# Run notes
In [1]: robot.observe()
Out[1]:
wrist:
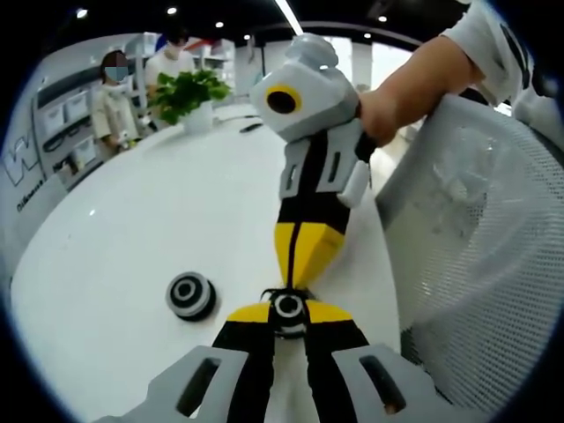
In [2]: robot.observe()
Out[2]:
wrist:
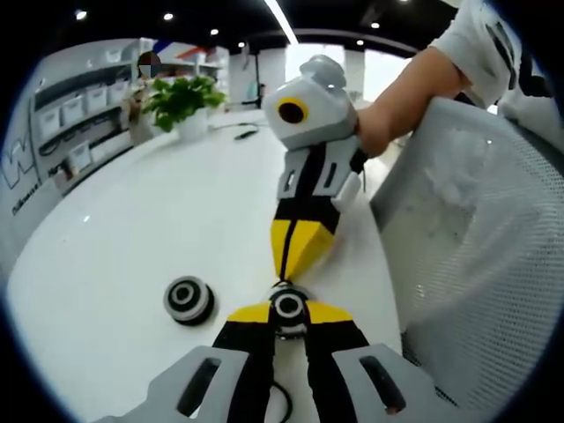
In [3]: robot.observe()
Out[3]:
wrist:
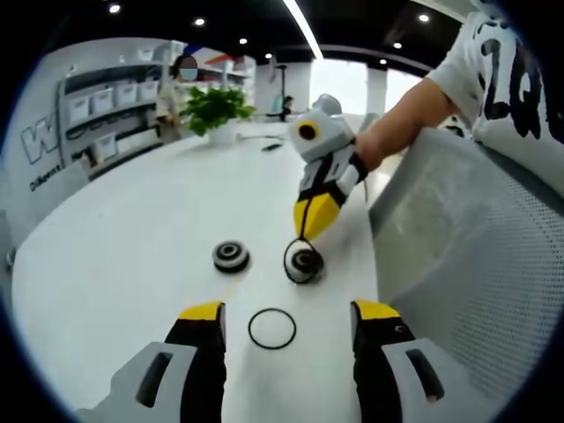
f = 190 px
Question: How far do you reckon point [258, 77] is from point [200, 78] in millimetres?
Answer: About 2298 millimetres

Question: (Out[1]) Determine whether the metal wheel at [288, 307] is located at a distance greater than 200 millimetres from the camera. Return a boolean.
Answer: False

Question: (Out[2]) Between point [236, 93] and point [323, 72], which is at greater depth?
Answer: Point [236, 93]

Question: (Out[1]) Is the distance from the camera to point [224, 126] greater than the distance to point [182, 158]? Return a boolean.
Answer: True

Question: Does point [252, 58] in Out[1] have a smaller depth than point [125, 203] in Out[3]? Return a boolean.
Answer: False

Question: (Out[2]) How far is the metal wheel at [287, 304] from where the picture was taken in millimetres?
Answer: About 126 millimetres

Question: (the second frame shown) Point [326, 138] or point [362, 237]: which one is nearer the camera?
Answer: Point [326, 138]

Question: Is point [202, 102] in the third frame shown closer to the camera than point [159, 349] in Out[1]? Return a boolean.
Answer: False

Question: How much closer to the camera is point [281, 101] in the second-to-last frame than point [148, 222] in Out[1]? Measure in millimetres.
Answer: 89 millimetres

